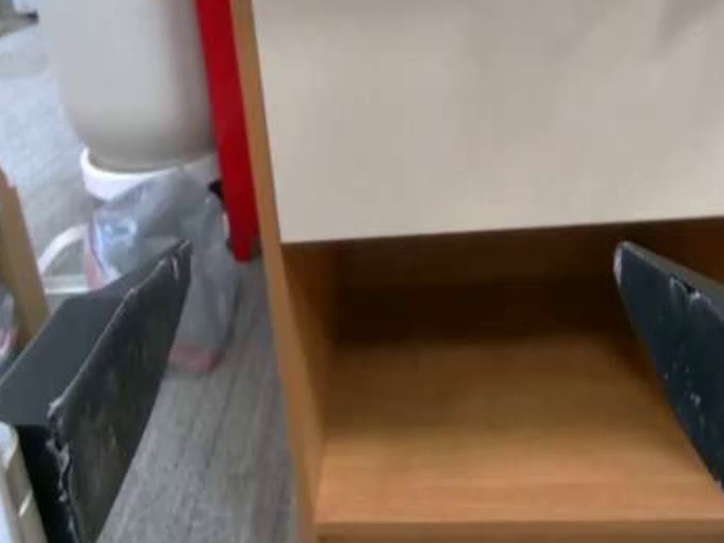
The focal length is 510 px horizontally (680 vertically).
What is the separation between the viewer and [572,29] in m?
0.282

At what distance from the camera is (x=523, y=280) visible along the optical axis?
2.234 ft

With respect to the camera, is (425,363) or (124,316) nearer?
(124,316)

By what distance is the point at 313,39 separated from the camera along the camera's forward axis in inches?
11.44

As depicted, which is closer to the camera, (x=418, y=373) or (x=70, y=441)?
(x=70, y=441)

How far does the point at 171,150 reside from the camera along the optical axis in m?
0.944

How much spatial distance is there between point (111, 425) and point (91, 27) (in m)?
0.911

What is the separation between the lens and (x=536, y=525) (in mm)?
433

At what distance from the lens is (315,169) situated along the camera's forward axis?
1.060ft

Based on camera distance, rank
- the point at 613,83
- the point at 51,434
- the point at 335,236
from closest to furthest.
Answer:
the point at 51,434 → the point at 613,83 → the point at 335,236

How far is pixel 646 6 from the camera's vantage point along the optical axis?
0.900ft

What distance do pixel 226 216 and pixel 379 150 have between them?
0.628 meters

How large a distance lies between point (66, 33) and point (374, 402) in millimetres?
724

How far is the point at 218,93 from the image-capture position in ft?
2.624

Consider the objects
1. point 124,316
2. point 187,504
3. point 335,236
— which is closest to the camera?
point 124,316

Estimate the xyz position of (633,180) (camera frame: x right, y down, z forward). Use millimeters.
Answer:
(168, -42, 317)

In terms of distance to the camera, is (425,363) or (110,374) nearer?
(110,374)

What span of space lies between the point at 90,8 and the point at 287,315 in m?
0.694

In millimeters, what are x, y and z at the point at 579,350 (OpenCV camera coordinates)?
(244, 66, 577)

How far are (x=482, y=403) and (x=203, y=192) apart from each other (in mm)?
517

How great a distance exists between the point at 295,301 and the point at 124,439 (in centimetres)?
30.1

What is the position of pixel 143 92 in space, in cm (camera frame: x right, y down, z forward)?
(-38.3, -23.6, 88.3)

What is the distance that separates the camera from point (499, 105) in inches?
11.85
